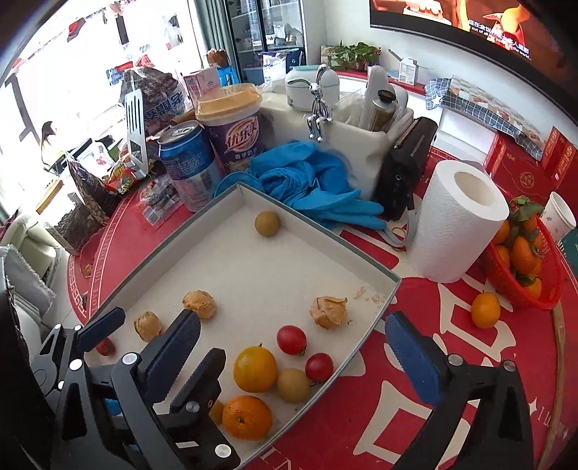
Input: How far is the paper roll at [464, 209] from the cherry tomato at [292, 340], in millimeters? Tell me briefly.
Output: I get 163mm.
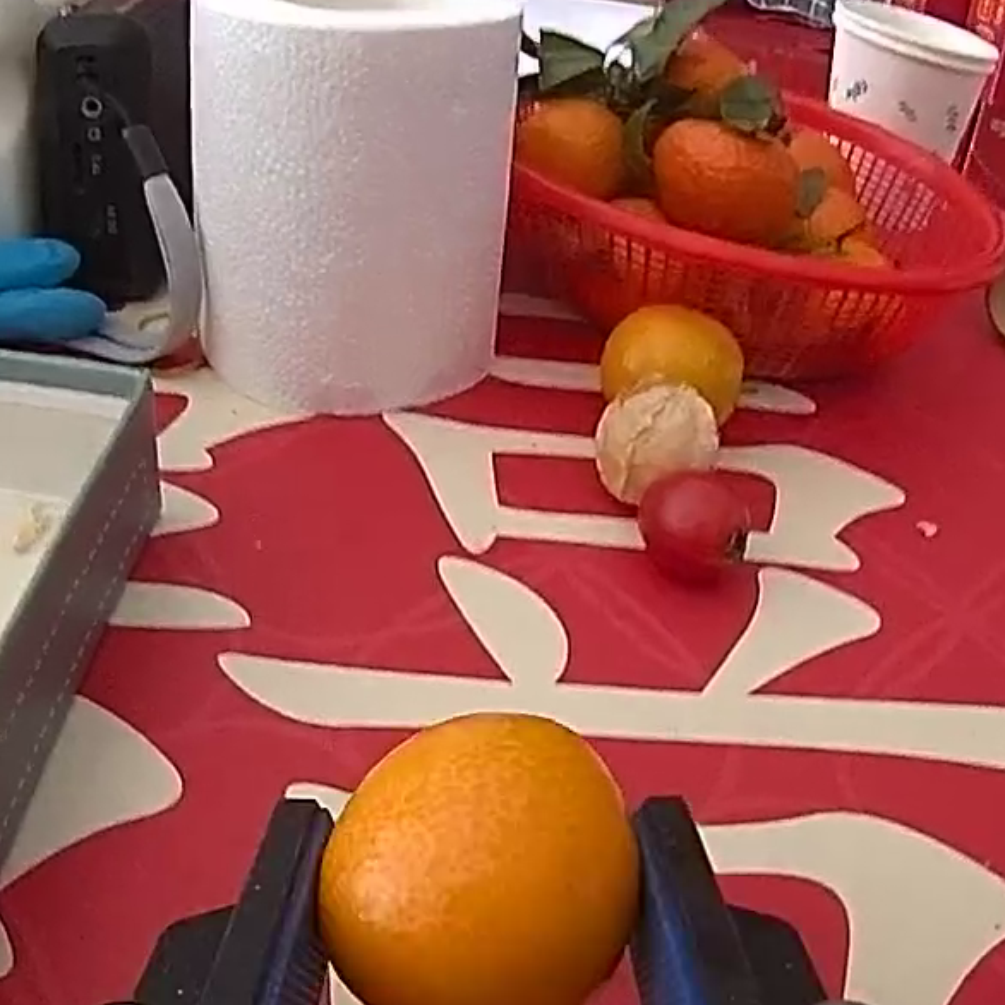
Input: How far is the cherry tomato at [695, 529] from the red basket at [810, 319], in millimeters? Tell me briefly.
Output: I get 81mm.
